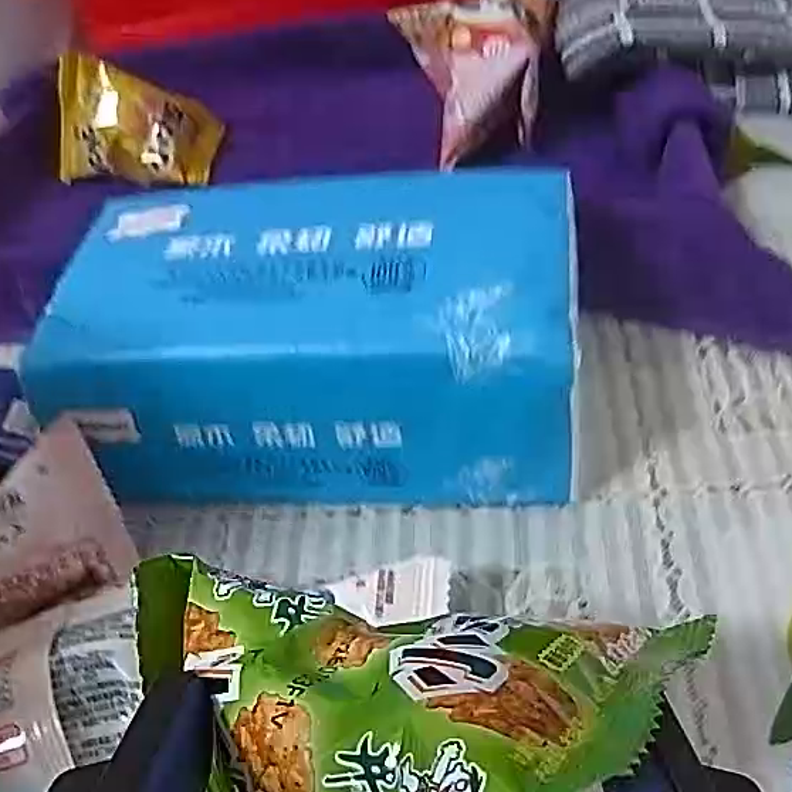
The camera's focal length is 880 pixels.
Suppose a depth sensor's output is colored so far things are bright and near things are dark. Which of the blue tissue pack or the green packet near (385,767) shows up brighter?
Options: the green packet | the blue tissue pack
the blue tissue pack
When rendering a z-buffer whose values increase with distance from the camera, which has the smaller value, the blue tissue pack or the green packet near (385,767)?
Options: the blue tissue pack | the green packet
the green packet
Sweeping upward from the bottom border of the picture, would the green packet near (385,767) be reached after the blue tissue pack?
Options: yes | no
no
